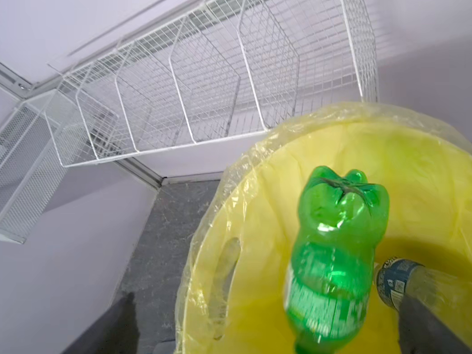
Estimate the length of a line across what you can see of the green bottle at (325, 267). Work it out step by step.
Real size ≈ 5.5 cm
Edges: (290, 259), (372, 278)
Size in pixels = sqrt((372 - 290)^2 + (278 - 259)^2) = 84 px
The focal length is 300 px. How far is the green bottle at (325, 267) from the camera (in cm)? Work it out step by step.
Depth = focal length * real size / size in pixels = 300 * 5.5 / 84 = 19.6 cm
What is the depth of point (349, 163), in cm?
30.8
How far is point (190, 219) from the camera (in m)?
0.770
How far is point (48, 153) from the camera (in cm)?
58.6
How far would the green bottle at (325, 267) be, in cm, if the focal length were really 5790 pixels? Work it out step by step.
Depth = focal length * real size / size in pixels = 5790 * 5.5 / 84 = 379.1 cm
